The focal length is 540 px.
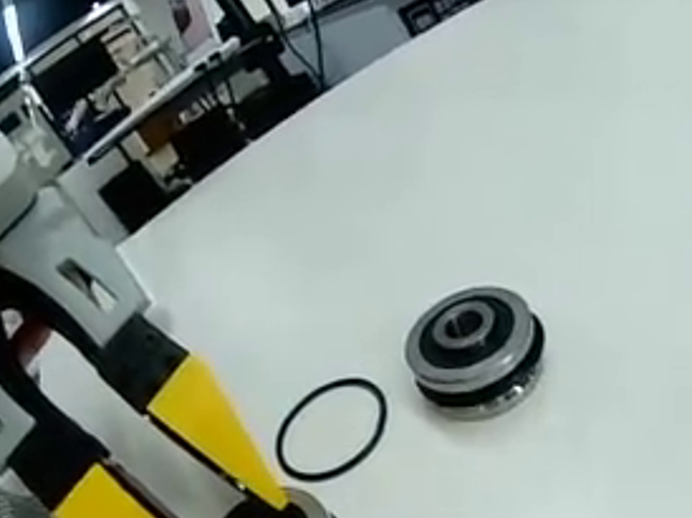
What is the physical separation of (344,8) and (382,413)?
7.372 feet

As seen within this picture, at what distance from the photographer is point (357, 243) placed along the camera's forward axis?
0.288 metres

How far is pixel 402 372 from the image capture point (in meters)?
0.188

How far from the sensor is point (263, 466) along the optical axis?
0.441 feet

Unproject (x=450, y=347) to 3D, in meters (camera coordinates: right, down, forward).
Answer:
(0.032, 0.026, 0.156)

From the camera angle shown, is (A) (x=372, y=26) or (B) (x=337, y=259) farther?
(A) (x=372, y=26)

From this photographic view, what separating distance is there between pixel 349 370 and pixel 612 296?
102mm

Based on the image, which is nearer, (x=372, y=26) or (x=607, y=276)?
(x=607, y=276)

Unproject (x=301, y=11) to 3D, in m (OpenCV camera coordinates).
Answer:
(-0.196, -1.253, 2.490)

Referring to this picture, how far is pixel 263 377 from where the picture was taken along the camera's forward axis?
0.225 meters

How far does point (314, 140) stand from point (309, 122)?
82mm

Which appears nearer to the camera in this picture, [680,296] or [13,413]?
[13,413]

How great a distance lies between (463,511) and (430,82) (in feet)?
1.414

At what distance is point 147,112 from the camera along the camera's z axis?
696mm

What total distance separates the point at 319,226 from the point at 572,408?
215mm

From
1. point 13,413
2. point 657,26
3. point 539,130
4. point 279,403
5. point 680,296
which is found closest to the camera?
point 13,413

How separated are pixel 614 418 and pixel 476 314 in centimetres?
5.4

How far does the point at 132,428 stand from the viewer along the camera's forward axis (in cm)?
24.2

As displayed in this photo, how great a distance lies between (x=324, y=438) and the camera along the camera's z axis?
178 mm

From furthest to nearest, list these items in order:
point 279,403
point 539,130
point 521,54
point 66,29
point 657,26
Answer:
point 66,29
point 521,54
point 657,26
point 539,130
point 279,403

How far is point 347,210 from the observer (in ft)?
1.082

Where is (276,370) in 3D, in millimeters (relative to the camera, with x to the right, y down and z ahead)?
(-30, 48, 227)

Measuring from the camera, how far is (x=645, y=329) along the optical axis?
149mm
